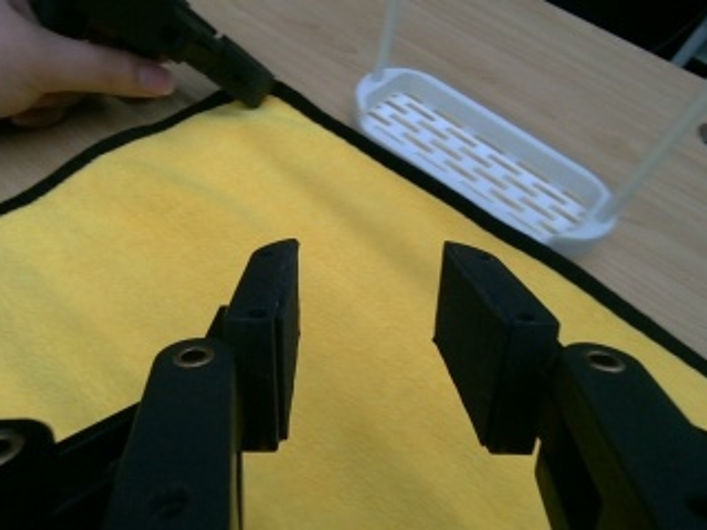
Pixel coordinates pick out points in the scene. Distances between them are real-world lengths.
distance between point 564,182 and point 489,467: 17.6cm
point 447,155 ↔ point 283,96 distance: 11.2cm
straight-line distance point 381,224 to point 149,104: 16.3cm
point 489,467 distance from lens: 19.7cm
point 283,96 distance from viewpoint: 31.1cm
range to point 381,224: 26.5cm
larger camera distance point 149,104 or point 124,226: point 149,104
